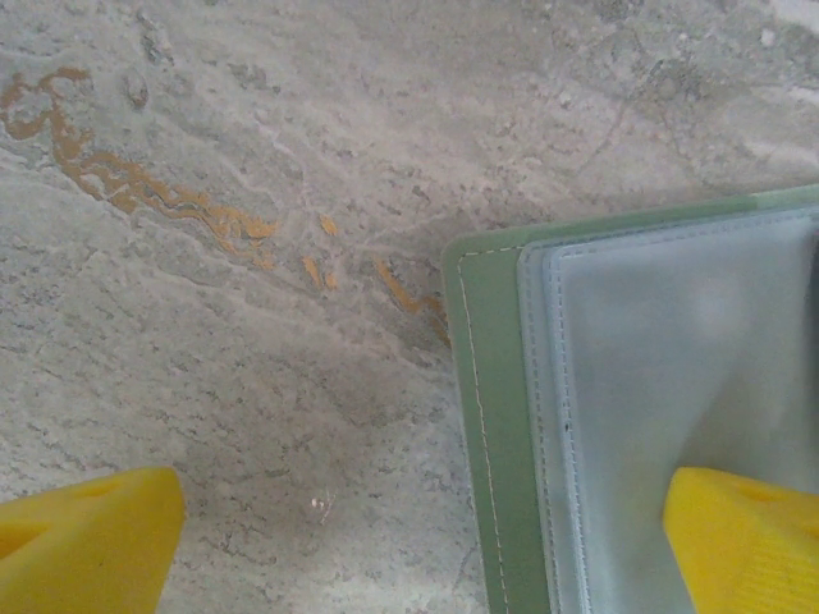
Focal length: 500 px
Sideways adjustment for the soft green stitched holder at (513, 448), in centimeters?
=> 1.8 centimeters right.
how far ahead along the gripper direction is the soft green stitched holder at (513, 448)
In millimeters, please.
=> 10 millimeters.
